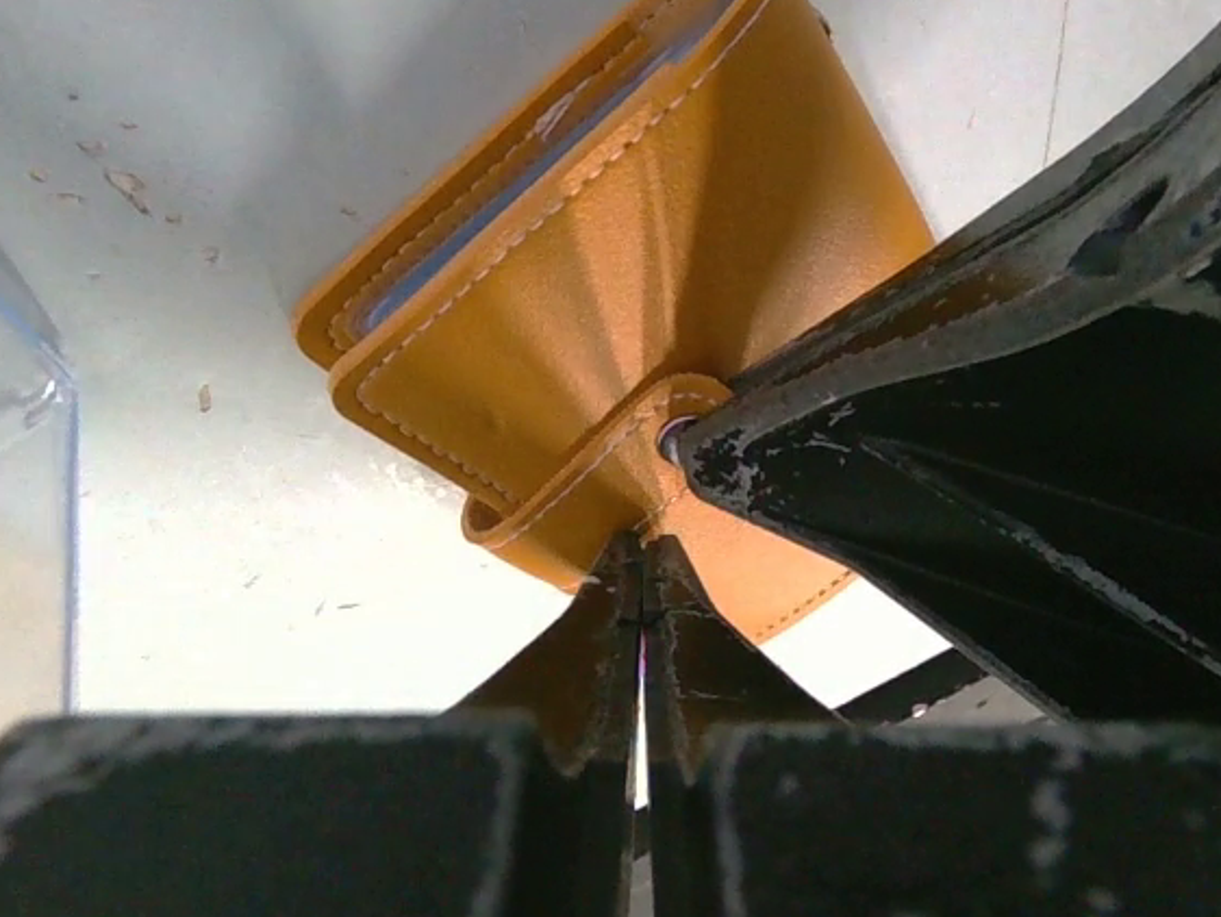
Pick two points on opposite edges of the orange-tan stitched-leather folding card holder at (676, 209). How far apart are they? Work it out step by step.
Physical span ≈ 8.2 cm
Opposite edges: (467, 535), (892, 156)
Apparent span = √((892 - 467)² + (535 - 156)²) = 569 px
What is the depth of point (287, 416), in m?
0.128
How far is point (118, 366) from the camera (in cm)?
11.4
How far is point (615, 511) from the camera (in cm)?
14.3
